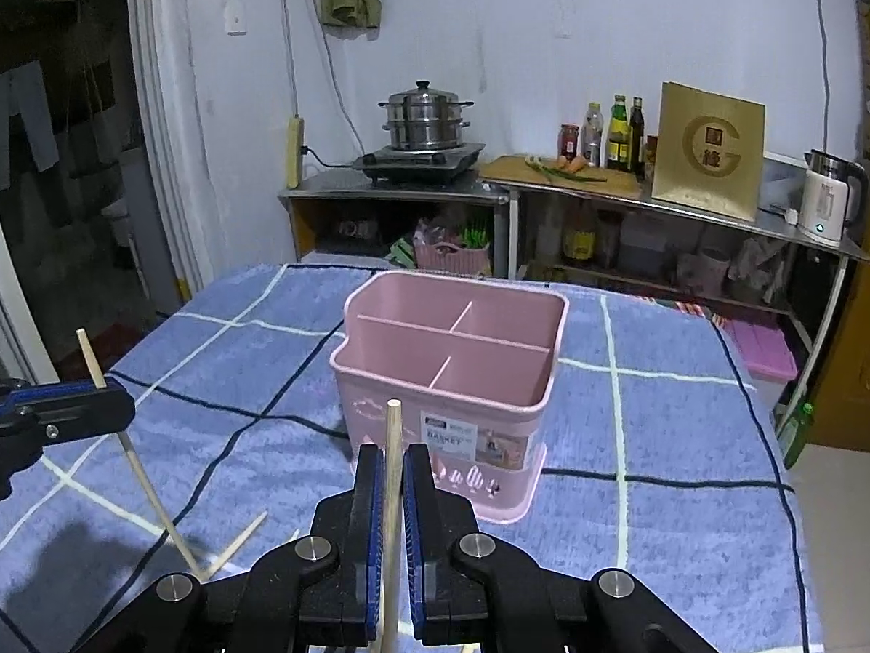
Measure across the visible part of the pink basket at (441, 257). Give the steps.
Physical size ≈ 23.2 cm
Edges: (414, 254), (490, 262)
Size in pixels = √((490 − 414)² + (262 − 254)²) = 76 px
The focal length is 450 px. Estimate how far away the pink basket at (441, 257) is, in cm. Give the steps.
Depth = focal length × physical size / size in pixels = 450 × 23.2 / 76 = 137.4 cm
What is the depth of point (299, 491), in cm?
34.1
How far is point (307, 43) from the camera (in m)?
1.28
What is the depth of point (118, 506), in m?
0.33
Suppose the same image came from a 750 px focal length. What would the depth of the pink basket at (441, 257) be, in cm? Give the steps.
Depth = focal length × physical size / size in pixels = 750 × 23.2 / 76 = 228.9 cm
